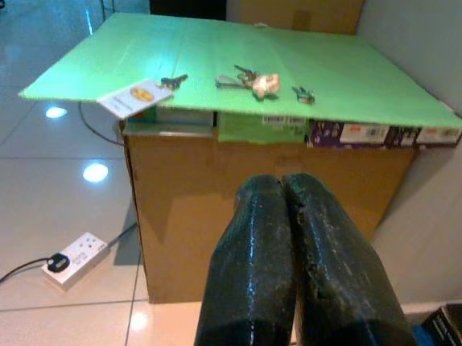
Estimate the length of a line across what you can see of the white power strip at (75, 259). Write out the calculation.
Real size ≈ 8.7 cm
Edges: (65, 247), (86, 272)
Apparent size = √((86 - 65)² + (272 - 247)²) = 33 px
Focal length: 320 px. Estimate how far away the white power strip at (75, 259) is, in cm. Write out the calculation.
Depth = focal length × real size / apparent size = 320 × 8.7 / 33 = 84.4 cm
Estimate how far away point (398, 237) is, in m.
0.68
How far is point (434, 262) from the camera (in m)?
0.64
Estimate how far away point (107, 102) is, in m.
0.40
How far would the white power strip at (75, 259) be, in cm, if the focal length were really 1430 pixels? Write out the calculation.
Depth = focal length × real size / apparent size = 1430 × 8.7 / 33 = 377.0 cm
